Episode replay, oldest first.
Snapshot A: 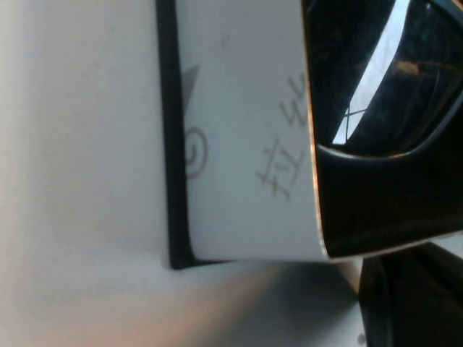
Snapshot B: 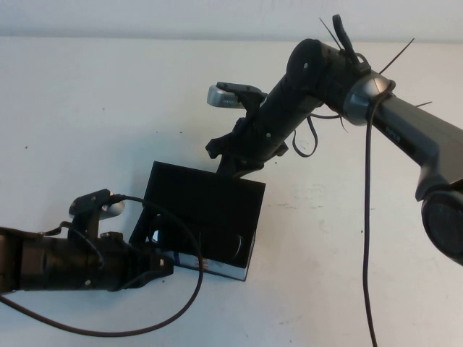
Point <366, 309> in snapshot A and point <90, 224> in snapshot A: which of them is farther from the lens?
point <366, 309> in snapshot A
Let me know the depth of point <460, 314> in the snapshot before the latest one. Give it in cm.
8.0 cm
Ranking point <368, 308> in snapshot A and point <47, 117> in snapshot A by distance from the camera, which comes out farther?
point <368, 308> in snapshot A
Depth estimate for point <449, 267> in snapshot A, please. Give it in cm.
9.3 cm
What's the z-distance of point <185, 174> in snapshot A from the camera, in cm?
9.2 cm
